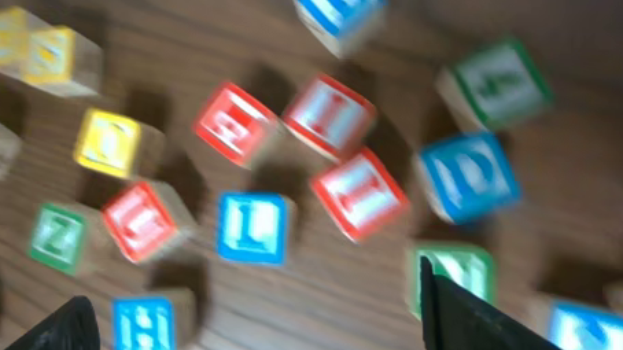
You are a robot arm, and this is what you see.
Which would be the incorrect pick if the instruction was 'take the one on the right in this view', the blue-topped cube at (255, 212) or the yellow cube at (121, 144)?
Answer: The yellow cube
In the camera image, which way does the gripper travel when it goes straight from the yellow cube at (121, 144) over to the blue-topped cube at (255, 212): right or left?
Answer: Right
